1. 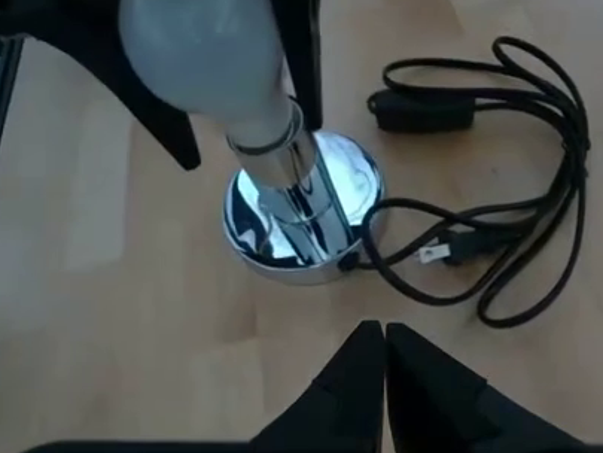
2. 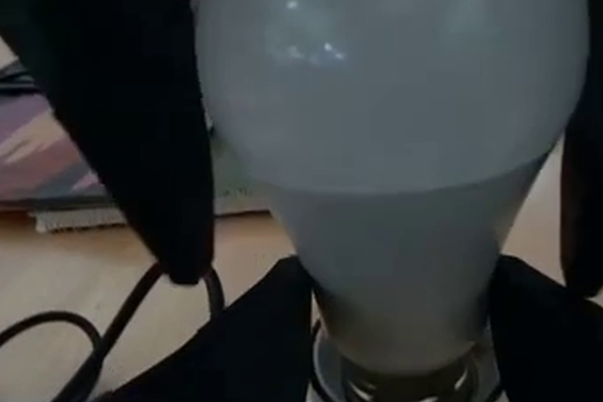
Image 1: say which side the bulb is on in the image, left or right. Left.
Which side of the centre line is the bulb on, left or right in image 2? Right.
